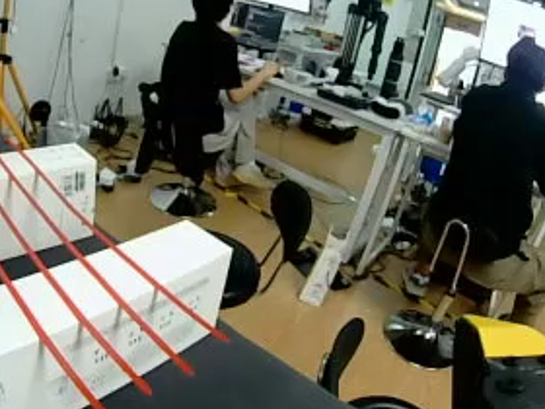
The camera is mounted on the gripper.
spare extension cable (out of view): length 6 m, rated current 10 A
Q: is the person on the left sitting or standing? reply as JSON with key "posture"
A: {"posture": "sitting"}
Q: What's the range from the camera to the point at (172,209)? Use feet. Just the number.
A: 7.0
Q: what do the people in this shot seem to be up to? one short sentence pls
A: Two people in dark tops seem to be working at benches in a cluttered workshop or lab.
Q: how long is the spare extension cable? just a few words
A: 6 m
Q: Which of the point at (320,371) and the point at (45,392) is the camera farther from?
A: point at (320,371)
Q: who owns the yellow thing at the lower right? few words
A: Can't tell from the photo.
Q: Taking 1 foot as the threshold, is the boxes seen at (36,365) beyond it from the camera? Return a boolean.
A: false
